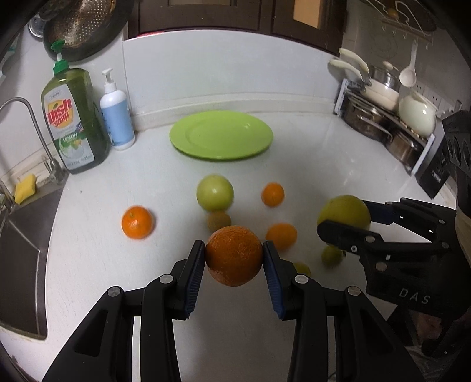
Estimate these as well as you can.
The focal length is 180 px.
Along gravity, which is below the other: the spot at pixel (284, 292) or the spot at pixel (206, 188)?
The spot at pixel (206, 188)

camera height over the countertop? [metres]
0.194 m

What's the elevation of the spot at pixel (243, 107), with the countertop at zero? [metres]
0.021 m

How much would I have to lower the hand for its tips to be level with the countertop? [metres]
0.074 m

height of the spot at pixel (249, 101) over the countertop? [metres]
0.037 m

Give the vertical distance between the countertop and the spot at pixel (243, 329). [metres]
0.000 m

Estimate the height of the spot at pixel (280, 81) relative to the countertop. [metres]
0.103 m

